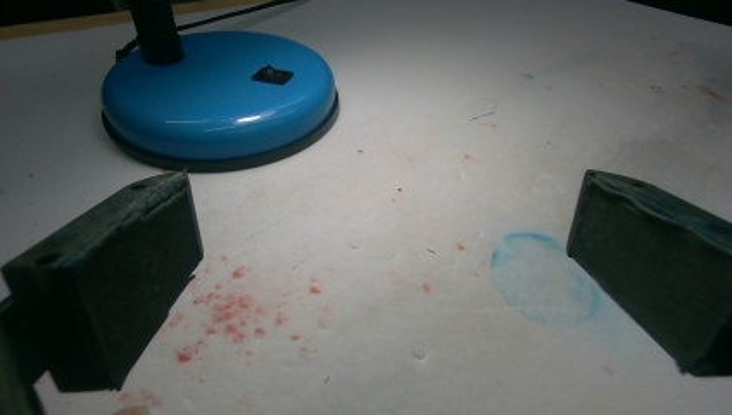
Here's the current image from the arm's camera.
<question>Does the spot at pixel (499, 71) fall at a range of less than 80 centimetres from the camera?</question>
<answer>yes</answer>
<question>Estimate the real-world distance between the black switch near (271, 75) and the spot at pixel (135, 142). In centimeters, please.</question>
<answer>Estimated: 8.5 centimetres.</answer>
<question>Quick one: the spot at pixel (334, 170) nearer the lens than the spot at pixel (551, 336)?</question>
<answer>no</answer>
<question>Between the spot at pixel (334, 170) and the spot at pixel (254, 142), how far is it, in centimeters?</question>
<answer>Estimated: 4.5 centimetres.</answer>
